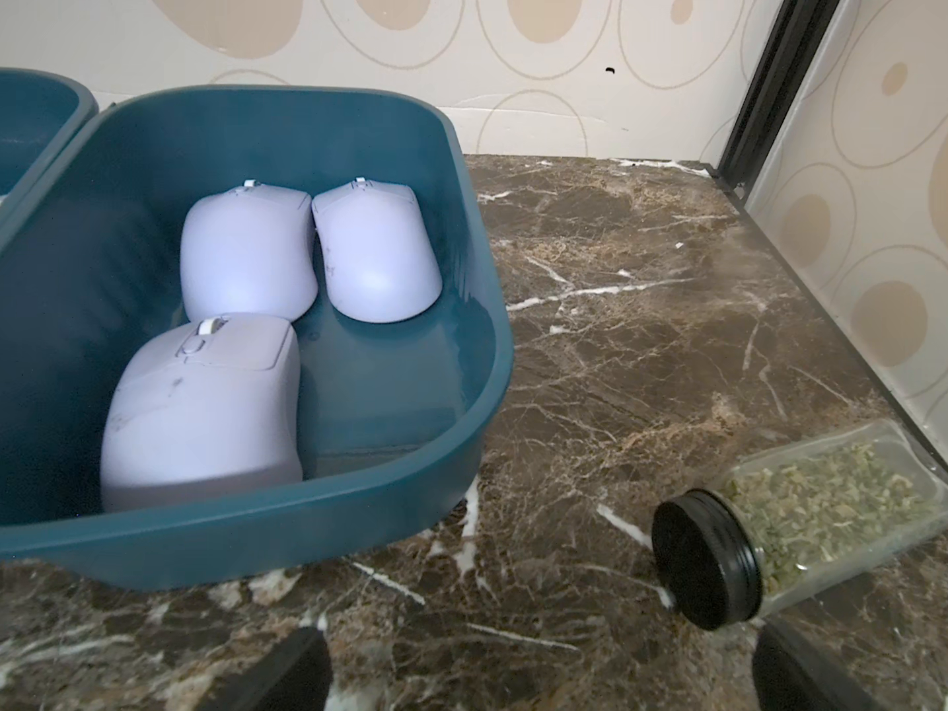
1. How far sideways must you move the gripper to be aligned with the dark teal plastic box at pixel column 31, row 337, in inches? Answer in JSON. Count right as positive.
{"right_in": -6.7}
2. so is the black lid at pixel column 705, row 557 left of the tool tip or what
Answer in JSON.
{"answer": false}
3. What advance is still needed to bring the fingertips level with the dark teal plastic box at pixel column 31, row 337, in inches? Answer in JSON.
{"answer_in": 2.9}
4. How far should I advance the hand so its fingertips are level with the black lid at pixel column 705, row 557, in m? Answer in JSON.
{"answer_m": 0.044}
